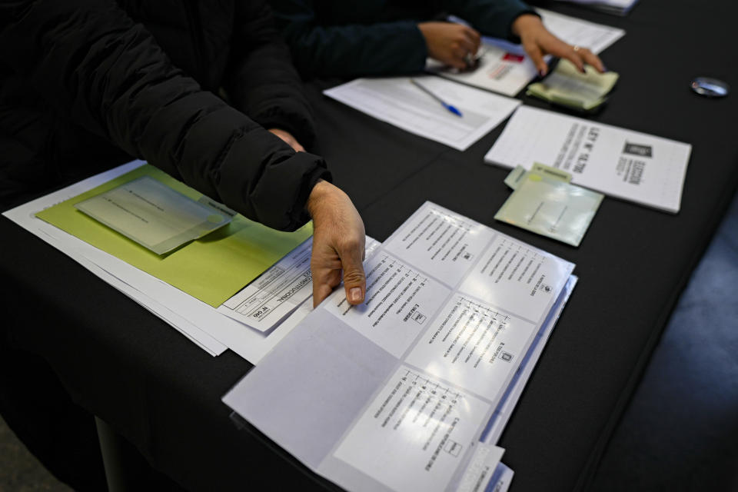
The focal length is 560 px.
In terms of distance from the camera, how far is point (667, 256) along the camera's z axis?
2.61 ft

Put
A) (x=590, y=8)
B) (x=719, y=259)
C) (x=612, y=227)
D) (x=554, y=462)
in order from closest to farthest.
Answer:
(x=554, y=462), (x=612, y=227), (x=590, y=8), (x=719, y=259)

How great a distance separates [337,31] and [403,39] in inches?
5.4

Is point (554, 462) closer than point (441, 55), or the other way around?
point (554, 462)

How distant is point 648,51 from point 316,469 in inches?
53.4

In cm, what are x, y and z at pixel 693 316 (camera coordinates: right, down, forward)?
(100, 22, 173)

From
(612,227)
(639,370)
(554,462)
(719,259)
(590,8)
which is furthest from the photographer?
(719,259)

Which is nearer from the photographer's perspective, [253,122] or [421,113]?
[253,122]

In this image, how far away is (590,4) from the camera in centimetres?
166

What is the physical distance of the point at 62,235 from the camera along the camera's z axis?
71cm

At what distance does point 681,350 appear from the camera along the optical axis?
1621mm

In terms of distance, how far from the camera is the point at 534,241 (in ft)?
2.57

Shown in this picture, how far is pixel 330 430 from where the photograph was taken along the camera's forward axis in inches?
19.9

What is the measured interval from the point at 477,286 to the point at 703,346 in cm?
131

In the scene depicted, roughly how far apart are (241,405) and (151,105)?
1.32ft

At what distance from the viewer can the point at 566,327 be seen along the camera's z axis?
0.66 metres

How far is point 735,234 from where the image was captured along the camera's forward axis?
2.07 metres

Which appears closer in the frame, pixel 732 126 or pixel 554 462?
pixel 554 462

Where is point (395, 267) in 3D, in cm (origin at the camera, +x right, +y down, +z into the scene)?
(3, 3, 69)

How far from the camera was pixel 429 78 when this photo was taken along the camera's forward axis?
1.21 m

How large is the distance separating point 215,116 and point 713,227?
768 millimetres

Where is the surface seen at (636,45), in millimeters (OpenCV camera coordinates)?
(678, -507, 1427)

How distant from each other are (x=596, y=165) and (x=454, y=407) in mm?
599
